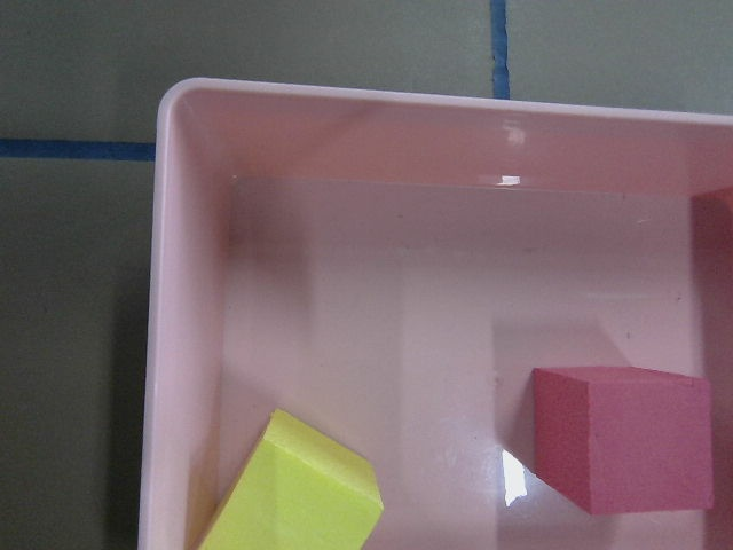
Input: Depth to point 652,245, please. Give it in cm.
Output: 32 centimeters
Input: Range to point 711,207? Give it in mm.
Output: 329 millimeters
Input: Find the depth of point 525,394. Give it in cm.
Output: 31 centimeters
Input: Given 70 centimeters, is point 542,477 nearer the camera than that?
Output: yes
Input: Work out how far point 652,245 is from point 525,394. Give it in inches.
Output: 5 inches
